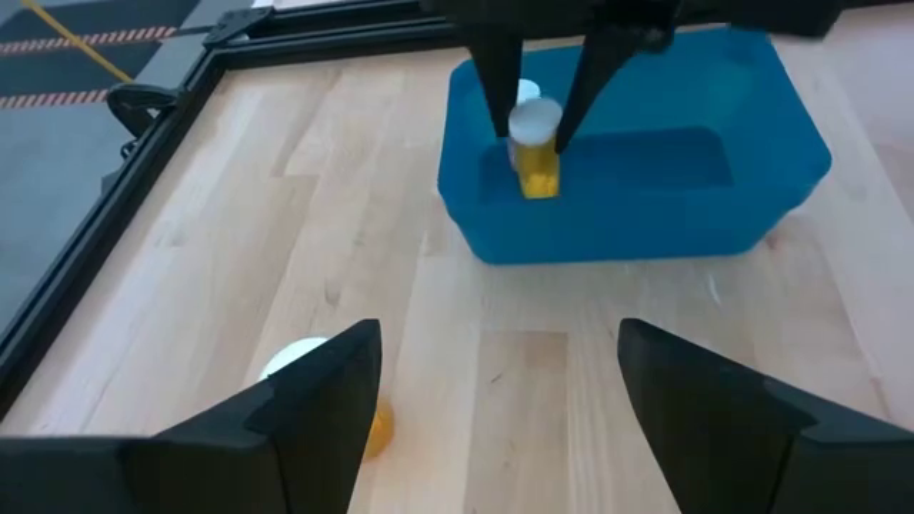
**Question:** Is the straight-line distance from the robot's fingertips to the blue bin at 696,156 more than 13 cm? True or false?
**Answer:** True

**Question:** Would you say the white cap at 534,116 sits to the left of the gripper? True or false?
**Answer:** False

